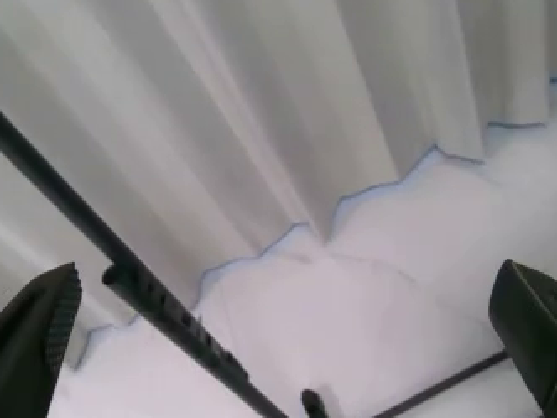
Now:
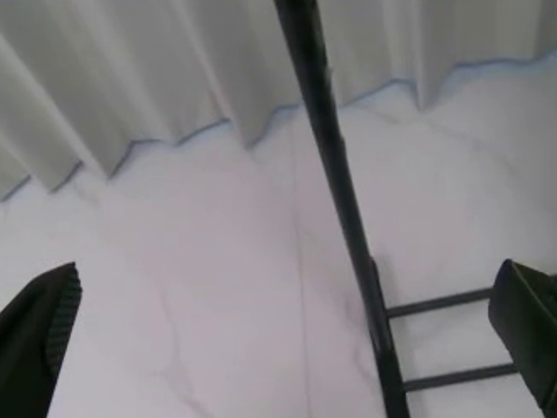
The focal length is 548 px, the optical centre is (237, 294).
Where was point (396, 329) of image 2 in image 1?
out of view
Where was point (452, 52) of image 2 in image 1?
[332, 194]
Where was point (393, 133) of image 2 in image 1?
[305, 270]
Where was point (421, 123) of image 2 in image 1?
[326, 256]
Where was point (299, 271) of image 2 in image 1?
[256, 417]
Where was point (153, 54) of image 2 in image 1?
[85, 262]
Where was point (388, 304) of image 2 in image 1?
out of view
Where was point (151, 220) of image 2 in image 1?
[119, 400]
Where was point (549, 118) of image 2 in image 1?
[427, 227]
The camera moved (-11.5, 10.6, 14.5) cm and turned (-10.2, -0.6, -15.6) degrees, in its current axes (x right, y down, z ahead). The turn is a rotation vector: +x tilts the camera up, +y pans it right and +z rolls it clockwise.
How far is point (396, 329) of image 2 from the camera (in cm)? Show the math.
In image 1: out of view, so can't triangulate
Depth ≈ 97.3 cm
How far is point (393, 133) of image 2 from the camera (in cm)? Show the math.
In image 1: (305, 270)
Lens distortion: small
Corrected for the turn = (305, 270) rotated by (10.2, 0.6, 15.6) degrees = (330, 192)
Parallax in x = 330 - 393 = -63 px
Pixels from centre = 330 - 237 = 93 px
Depth = (focal length * move right - pixels from centre * move ahead) / parallax = (548 * (-11.5) - 93 * 14.5) / (-63) = (-6302 - 1348.5) / (-63) = -7650.5 / (-63) = 121.4 cm
